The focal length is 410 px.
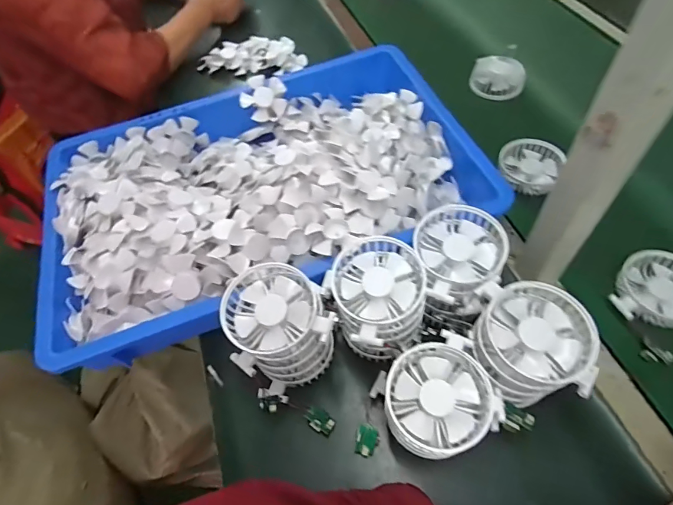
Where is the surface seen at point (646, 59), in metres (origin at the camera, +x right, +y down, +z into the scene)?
(0.205, -0.128, 0.272)

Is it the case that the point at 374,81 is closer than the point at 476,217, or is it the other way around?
the point at 476,217

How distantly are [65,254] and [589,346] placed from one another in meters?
0.576

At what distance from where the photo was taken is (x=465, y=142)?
55.5 centimetres

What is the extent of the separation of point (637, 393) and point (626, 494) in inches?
4.36

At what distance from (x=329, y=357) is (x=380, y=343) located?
113 millimetres

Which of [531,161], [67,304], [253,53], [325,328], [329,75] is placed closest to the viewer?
[325,328]

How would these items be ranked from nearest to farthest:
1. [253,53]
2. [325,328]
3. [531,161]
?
[325,328] < [531,161] < [253,53]

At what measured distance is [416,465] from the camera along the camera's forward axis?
43.6cm

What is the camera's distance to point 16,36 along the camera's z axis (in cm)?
72.8

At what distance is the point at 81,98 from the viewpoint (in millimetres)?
838

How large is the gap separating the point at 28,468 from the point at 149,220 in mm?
642

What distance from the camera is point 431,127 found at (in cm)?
58.5

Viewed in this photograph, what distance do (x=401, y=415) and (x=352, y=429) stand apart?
0.308ft

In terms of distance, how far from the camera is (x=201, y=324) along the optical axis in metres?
0.488

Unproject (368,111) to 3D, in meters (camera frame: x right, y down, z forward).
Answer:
(0.046, -0.208, 0.605)

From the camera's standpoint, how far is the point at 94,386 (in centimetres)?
99.0

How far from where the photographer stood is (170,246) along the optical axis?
0.482m

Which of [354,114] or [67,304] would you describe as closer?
[67,304]

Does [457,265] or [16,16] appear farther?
[16,16]

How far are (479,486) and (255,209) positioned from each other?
1.259 ft

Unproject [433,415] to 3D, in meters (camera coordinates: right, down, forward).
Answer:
(0.085, 0.142, 0.359)

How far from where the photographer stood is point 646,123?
312mm
